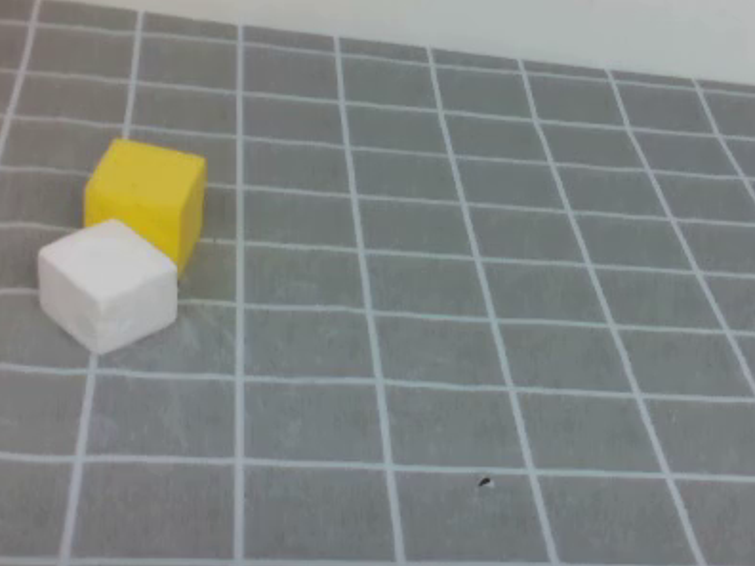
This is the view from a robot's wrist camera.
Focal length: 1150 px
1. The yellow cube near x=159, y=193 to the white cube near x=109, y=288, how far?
Just about 51 mm.
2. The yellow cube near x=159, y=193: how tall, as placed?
I'd say 36 mm.
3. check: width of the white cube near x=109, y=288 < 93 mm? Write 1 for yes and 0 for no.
1
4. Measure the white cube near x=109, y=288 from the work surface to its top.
It stands 30 mm high.
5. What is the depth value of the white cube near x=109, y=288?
387 mm from the camera.
